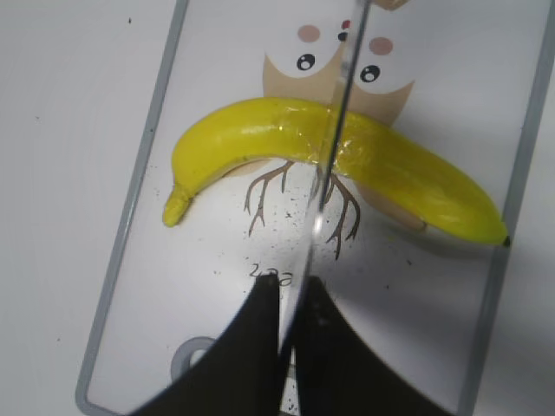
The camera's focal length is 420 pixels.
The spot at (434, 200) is 0.030 metres above the tabletop.
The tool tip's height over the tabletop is 0.128 metres.
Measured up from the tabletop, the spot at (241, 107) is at 0.033 metres.
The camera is 0.248 metres above the tabletop.
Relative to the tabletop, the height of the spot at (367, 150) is 0.032 metres.
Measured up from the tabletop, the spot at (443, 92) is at 0.000 metres.
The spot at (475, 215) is 0.028 metres above the tabletop.
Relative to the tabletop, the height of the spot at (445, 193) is 0.030 metres.
